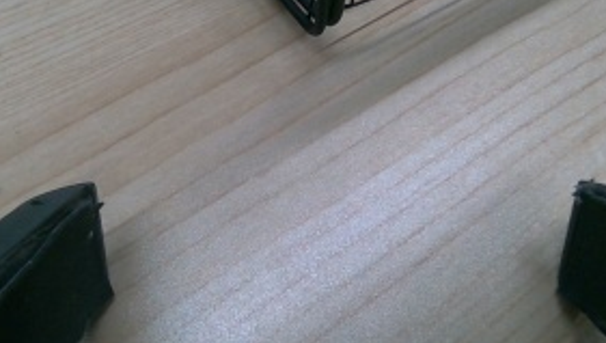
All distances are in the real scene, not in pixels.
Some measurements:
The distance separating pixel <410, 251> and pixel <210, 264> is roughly 42 mm.
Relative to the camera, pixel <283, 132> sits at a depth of 113 mm.
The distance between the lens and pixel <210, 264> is 97 mm.
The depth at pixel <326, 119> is 115 mm.
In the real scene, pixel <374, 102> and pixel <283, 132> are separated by 24 mm, point to point.
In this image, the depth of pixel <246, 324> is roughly 92 mm.
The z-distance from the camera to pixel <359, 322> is 93 mm.
